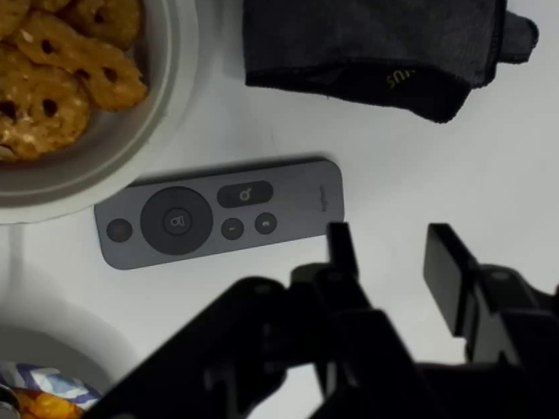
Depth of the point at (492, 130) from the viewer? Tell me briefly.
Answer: The camera is 31.9 cm from the point at (492, 130).
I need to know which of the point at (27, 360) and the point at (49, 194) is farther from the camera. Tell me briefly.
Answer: The point at (27, 360), it's more distant.
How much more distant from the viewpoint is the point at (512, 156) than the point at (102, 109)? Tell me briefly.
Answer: 8.8 cm.
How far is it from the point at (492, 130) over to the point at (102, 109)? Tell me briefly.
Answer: Estimated: 24.1 cm.
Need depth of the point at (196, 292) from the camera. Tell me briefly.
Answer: The depth is 29.3 cm.
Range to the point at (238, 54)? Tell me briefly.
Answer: I'd say 26.6 cm.
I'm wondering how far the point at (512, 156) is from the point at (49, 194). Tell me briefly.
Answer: That's roughly 28.3 cm.
